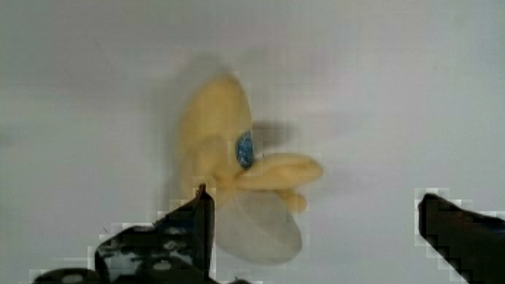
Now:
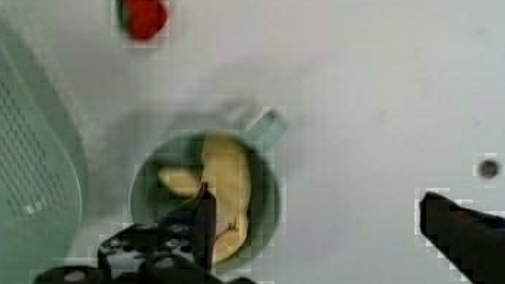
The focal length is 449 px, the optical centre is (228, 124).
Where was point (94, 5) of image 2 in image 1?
out of view
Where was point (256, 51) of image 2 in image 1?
out of view
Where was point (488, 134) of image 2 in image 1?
out of view
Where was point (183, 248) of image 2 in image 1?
on the gripper
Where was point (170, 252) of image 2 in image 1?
on the gripper
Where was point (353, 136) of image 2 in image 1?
out of view
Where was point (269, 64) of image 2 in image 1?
out of view
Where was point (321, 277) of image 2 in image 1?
out of view
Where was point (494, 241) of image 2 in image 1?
on the gripper
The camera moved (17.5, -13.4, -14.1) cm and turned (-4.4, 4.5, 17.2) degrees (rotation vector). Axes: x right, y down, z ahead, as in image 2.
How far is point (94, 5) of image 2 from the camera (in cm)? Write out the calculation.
Match in image 1: out of view, so can't triangulate
Depth by eye ≈ 39.2 cm
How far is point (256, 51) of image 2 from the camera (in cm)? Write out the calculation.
Match in image 1: out of view, so can't triangulate
Depth by eye ≈ 39.1 cm
